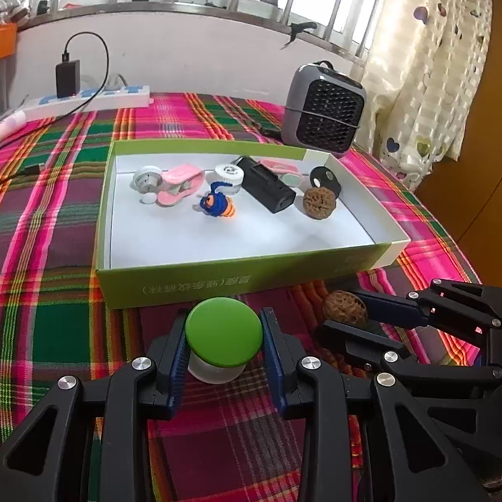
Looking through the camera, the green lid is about 10.0cm away.
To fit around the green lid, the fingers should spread 3.2cm.
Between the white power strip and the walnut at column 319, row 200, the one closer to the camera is the walnut.
